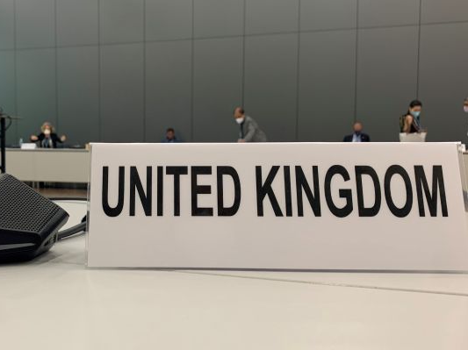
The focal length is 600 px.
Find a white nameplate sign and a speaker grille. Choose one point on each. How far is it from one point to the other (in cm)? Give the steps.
White nameplate sign: pixel (279, 206), depth: about 47.7 cm
Speaker grille: pixel (8, 207), depth: about 48.5 cm
Offset across the image: about 21.9 cm
Depth offset = 48.5 - 47.7 = 0.8 cm
Total distance = sqrt(offset across the image^2 + depth offset^2) = sqrt(21.9^2 + 0.8^2) = 21.9 cm
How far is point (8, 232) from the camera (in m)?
0.469
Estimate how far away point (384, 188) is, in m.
0.479
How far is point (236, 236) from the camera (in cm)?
47.3
